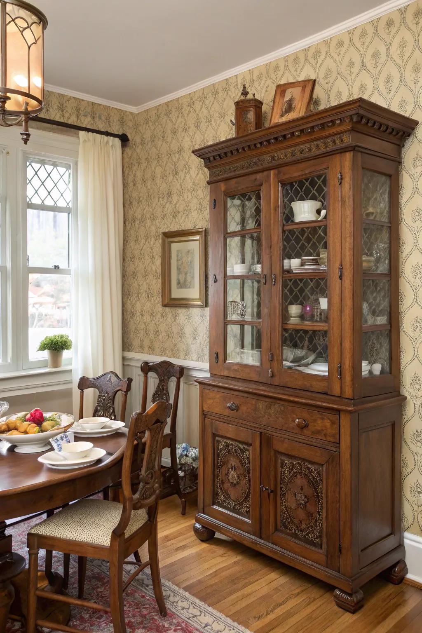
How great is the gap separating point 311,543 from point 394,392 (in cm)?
85

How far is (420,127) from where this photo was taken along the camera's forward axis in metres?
2.54

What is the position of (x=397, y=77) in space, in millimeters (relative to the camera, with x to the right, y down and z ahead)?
(961, -1230, 2621)

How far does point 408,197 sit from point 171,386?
219 cm

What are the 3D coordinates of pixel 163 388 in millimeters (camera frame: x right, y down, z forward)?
(-343, 521, 3670)

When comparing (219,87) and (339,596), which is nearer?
(339,596)

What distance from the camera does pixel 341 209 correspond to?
2.35m

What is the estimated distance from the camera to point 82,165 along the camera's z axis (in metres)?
4.00

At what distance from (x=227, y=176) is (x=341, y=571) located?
2132mm

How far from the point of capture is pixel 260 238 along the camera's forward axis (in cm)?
277

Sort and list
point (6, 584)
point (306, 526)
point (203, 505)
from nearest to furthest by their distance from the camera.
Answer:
point (6, 584), point (306, 526), point (203, 505)

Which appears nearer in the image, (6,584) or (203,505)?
(6,584)

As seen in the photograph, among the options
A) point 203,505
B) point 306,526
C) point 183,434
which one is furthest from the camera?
point 183,434

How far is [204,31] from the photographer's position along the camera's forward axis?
295cm

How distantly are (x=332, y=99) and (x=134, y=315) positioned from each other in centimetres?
230

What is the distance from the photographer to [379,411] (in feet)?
8.02

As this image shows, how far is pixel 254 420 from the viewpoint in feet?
9.03

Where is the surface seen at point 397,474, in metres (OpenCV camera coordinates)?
(0.95, 0.80, 2.59)

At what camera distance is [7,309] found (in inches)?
147

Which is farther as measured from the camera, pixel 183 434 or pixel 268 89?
pixel 183 434

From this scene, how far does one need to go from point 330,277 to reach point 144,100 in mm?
2543

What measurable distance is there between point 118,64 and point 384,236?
216cm

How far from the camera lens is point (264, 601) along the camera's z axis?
7.89ft
